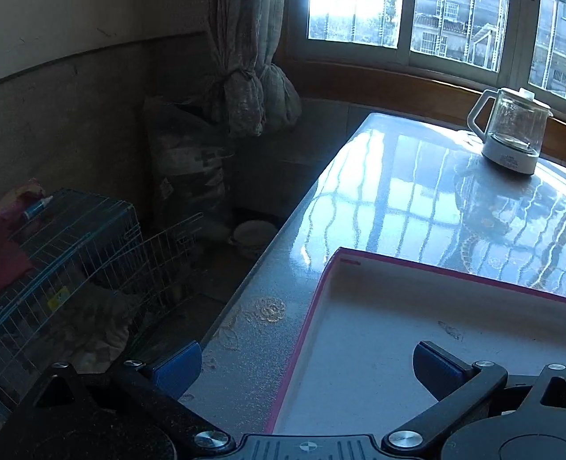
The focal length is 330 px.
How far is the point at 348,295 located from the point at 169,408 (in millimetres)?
219

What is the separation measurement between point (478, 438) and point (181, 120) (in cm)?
143.1

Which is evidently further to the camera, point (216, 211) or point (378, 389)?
point (216, 211)

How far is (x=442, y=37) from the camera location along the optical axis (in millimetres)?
1045

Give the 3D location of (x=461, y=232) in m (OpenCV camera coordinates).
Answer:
(0.219, -0.001, 0.367)

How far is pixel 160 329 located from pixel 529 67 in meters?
1.79

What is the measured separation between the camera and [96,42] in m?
1.06

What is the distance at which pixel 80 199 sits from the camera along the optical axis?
1002mm

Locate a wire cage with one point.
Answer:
(64, 245)

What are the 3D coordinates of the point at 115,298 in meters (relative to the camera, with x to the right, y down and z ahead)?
(-0.642, 0.243, 1.131)

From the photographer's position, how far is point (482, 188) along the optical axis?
48.0cm

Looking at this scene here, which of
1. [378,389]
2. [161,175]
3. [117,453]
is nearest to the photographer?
[117,453]

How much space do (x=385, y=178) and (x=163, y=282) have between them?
1.01 m

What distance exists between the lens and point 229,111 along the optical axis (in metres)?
1.10

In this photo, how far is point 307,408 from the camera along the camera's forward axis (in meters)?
0.19

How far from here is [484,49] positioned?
99.4cm

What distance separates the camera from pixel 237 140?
4.787 feet

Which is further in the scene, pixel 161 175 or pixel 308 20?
pixel 161 175
